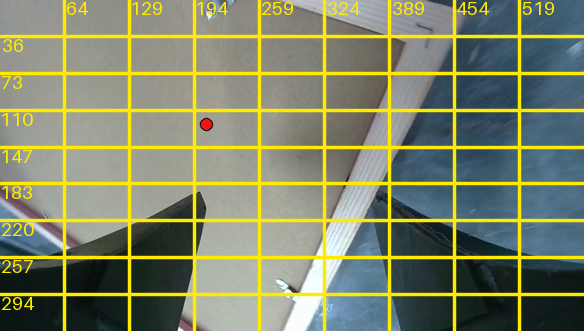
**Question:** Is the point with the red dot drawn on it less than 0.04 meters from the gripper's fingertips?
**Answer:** nope

